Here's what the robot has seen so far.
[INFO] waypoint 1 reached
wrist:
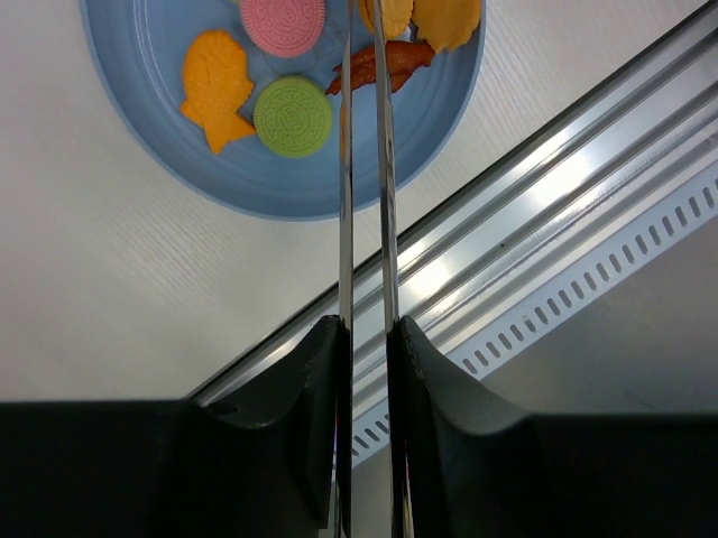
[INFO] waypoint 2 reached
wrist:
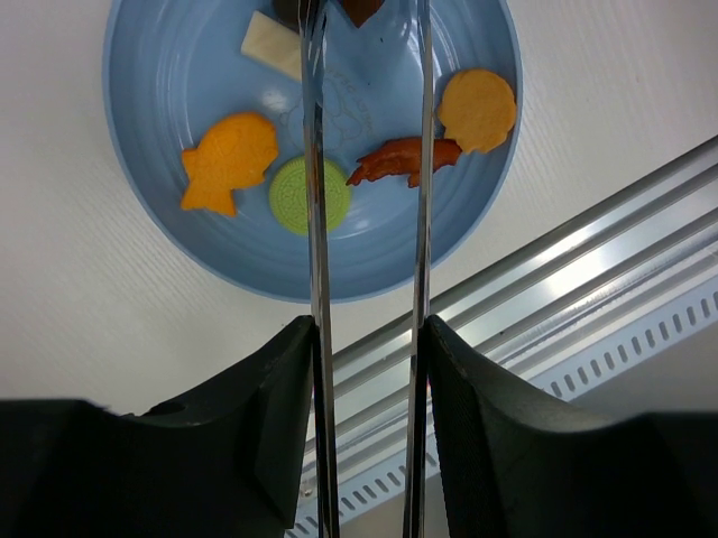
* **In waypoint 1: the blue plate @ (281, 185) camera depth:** 0.27 m
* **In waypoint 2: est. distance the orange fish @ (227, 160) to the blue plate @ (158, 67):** 0.05 m
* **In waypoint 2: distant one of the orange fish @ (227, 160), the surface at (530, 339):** the surface at (530, 339)
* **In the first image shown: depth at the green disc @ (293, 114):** 0.25 m
